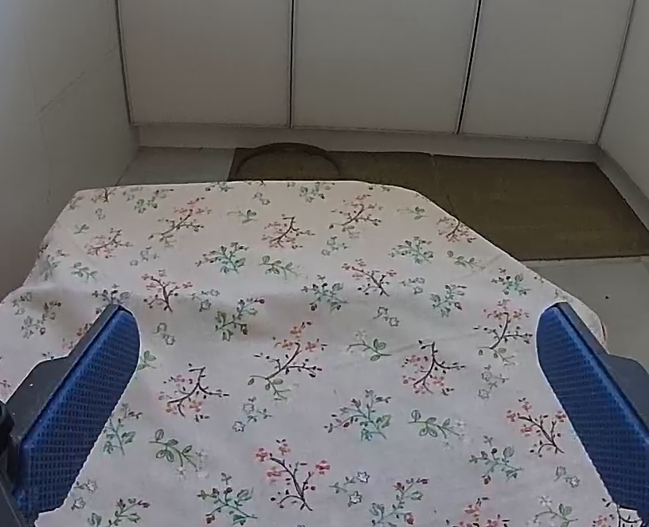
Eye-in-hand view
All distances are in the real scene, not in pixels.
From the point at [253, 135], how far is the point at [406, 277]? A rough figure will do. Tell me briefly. 776 millimetres
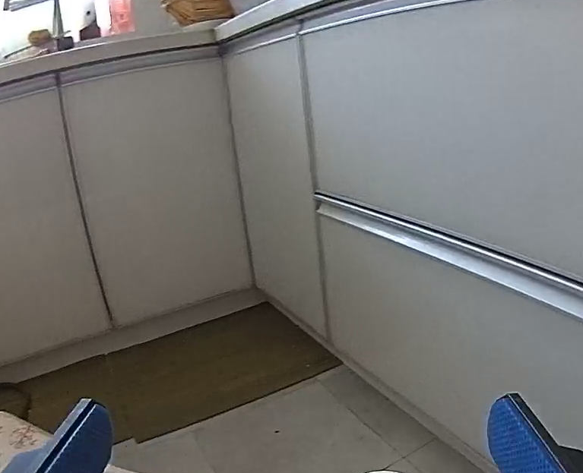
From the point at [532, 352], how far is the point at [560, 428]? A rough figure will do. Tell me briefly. 103 millimetres
